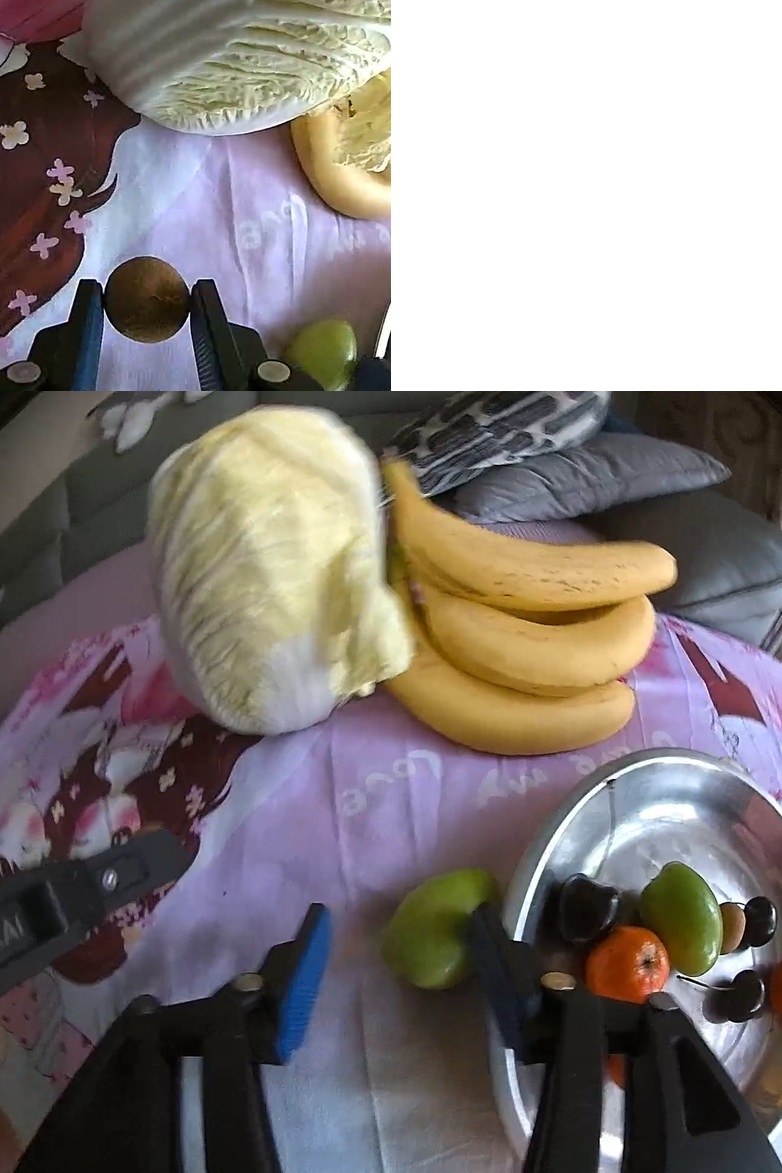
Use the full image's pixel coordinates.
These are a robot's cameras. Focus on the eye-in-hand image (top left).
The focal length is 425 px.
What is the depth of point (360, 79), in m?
0.136
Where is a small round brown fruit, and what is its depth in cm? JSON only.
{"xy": [148, 299], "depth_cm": 11.5}
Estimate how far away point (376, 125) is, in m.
0.154
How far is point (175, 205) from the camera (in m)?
0.197
